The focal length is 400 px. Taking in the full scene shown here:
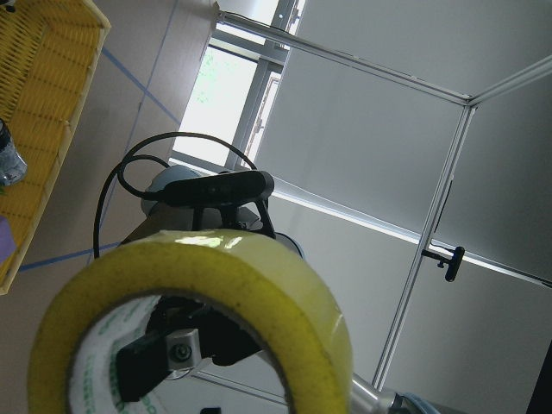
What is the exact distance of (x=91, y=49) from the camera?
53.1cm

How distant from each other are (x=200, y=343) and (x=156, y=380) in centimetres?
2.9

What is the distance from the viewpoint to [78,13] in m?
0.491

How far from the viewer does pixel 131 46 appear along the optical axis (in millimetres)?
793

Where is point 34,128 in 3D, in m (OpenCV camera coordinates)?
(-0.314, -0.104, 0.520)

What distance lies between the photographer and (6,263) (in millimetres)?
520

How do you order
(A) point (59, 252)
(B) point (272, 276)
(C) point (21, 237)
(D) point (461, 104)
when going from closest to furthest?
(B) point (272, 276) < (C) point (21, 237) < (A) point (59, 252) < (D) point (461, 104)

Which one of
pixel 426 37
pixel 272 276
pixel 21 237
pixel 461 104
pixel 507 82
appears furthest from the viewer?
pixel 426 37

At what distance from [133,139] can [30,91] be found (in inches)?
17.96

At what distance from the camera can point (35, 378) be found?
164 mm

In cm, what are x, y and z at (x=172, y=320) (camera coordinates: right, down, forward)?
(-5.6, 6.0, 21.6)

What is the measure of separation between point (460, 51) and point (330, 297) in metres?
2.710

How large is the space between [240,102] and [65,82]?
7.472 feet

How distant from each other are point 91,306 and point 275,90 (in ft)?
8.814

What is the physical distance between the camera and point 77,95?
534 millimetres

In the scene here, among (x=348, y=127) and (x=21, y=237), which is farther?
(x=348, y=127)

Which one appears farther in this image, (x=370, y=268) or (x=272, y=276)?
(x=370, y=268)

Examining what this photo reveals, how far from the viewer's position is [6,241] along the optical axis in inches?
18.77

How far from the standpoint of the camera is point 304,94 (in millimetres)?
2482

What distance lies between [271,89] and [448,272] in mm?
1841

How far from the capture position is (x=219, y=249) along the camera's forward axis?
0.152m

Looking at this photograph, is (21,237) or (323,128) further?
(323,128)

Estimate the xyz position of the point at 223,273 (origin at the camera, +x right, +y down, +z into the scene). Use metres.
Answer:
(-0.019, 0.024, 0.148)
